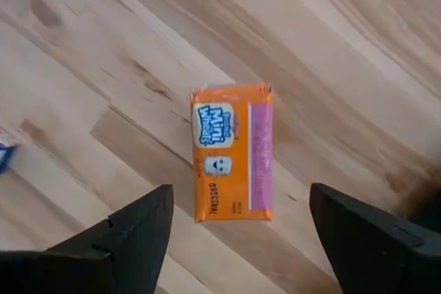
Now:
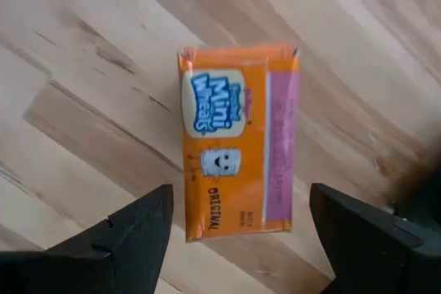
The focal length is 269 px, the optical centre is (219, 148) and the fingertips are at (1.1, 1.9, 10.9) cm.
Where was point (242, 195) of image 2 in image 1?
[233, 189]
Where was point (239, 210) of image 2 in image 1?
[231, 200]
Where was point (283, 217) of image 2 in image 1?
[265, 208]
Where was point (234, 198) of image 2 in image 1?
[227, 191]
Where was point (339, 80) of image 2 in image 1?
[346, 104]
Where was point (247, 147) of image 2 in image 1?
[236, 155]
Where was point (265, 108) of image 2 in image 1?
[248, 128]
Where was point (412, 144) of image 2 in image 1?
[421, 162]
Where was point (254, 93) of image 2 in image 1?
[240, 118]
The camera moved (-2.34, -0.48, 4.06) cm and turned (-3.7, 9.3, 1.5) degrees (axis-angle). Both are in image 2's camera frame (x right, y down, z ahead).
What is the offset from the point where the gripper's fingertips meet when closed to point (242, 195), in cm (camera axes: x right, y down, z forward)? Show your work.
Same point in image 1: (233, 189)
Lens distortion: small
With the camera's turn undone = (233, 189) rotated by (3.7, -9.3, -1.5) degrees = (190, 172)
Parallax in x = 190 - 242 = -52 px
Pixels from centre = 190 - 219 = -29 px
Depth = (focal length × move right - pixels from centre × move ahead) / parallax = (269 × (-2.34) - (-29) × 4.06) / (-52) = (-629.46 - (-117.74)) / (-52) = -511.72 / (-52) = 9.8 cm
Right of the camera = (x - centre x) × depth / focal length = (242 - 219) × 9.8 / 269 = 0.8 cm
Down from the camera = (y - centre y) × depth / focal length = (195 - 148) × 9.8 / 269 = 1.7 cm
From the fingertips = (right, down, depth) - fingertips = (0.8, 1.7, 9.8) - (1.1, 1.9, 10.9) = (-0.3, -0.2, -1.1) cm
Would the fingertips close on that exact spot? yes
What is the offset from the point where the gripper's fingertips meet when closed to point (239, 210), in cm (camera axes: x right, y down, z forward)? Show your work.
Same point in image 1: (231, 200)
Lens distortion: small
With the camera's turn undone = (231, 200) rotated by (3.7, -9.3, -1.5) degrees = (188, 183)
Parallax in x = 188 - 239 = -51 px
Pixels from centre = 188 - 219 = -31 px
Depth = (focal length × move right - pixels from centre × move ahead) / parallax = (269 × (-2.34) - (-31) × 4.06) / (-51) = (-629.46 - (-125.86)) / (-51) = -503.6 / (-51) = 9.9 cm
Right of the camera = (x - centre x) × depth / focal length = (239 - 219) × 9.9 / 269 = 0.7 cm
Down from the camera = (y - centre y) × depth / focal length = (210 - 148) × 9.9 / 269 = 2.3 cm
From the fingertips = (right, down, depth) - fingertips = (0.7, 2.3, 9.9) - (1.1, 1.9, 10.9) = (-0.4, 0.4, -1.0) cm
Would the fingertips close on that exact spot? yes
